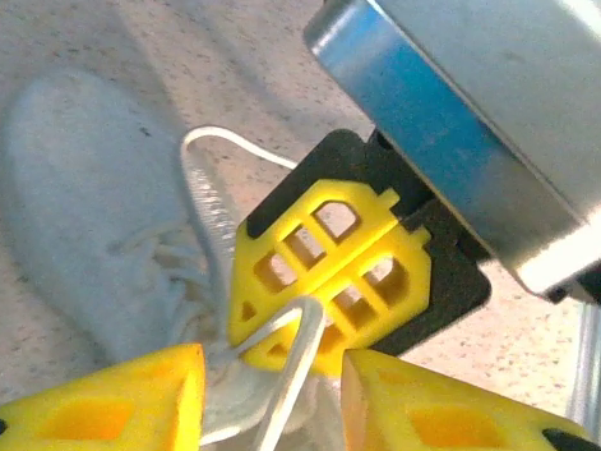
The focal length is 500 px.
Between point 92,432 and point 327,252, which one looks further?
point 327,252

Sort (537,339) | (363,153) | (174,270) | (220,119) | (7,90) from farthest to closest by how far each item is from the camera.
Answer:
(537,339) > (220,119) > (7,90) > (174,270) > (363,153)

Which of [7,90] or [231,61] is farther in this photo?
[231,61]

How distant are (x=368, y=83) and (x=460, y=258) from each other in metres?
0.052

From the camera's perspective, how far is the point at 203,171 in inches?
10.01

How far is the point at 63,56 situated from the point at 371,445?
9.66 inches

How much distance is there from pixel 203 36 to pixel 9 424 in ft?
0.849

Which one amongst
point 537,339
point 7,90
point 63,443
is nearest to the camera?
point 63,443

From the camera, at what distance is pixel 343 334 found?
12.9 cm

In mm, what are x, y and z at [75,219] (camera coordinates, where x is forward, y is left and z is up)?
(197, 92, 3)

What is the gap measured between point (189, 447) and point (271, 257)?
0.060 metres

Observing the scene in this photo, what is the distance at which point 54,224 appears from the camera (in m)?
0.196

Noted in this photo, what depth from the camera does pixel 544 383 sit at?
0.308 m

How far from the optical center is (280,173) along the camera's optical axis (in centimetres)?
27.6

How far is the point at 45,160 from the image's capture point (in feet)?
0.682

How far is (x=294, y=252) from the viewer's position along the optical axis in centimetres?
13.0

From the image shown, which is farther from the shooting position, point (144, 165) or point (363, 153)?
point (144, 165)

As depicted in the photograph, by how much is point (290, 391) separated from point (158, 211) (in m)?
0.117

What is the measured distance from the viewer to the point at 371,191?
119 millimetres

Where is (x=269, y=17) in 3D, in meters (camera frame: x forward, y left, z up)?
(0.307, 0.019, 0.132)

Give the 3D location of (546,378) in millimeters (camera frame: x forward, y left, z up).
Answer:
(310, -146, -90)

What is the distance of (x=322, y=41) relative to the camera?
0.084 meters
